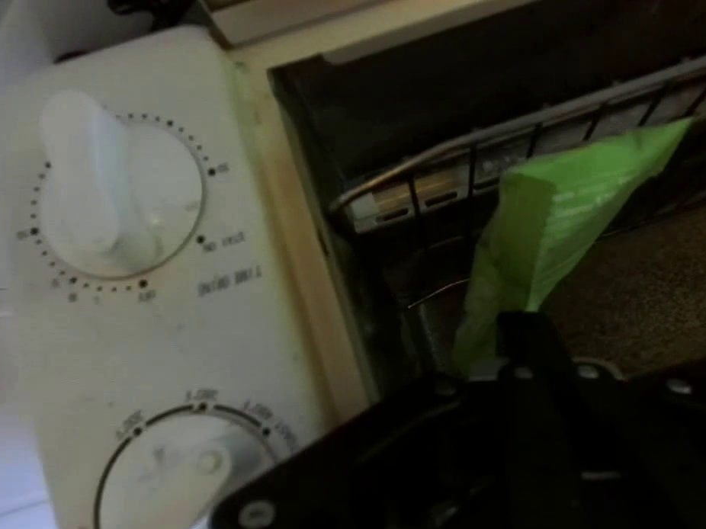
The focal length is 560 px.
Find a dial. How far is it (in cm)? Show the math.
Location: (124, 189)
Endpoints: (73, 266), (139, 122)
Size in pixels = √((139 - 73)² + (266 - 122)²) = 158 px
Actual size ≈ 3.7 cm
Depth = focal length · actual size / size in pixels = 560 · 3.7 / 158 = 13.1 cm
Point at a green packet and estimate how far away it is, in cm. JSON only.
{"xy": [537, 256], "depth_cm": 15.9}
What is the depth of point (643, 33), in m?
0.220
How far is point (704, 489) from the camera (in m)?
0.082
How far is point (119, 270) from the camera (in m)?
0.127
